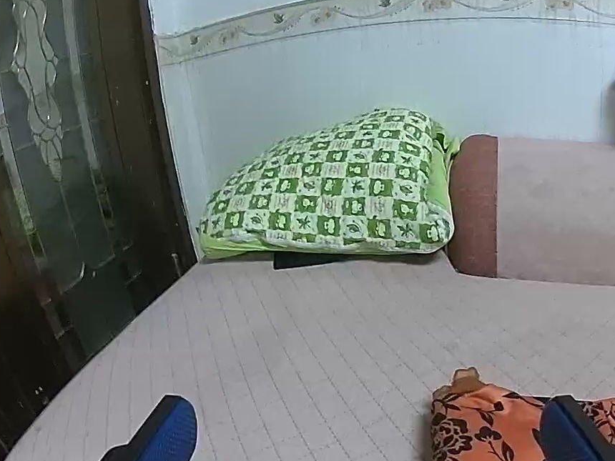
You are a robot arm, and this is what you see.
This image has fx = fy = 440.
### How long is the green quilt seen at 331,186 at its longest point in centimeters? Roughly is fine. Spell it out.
forty-nine centimetres

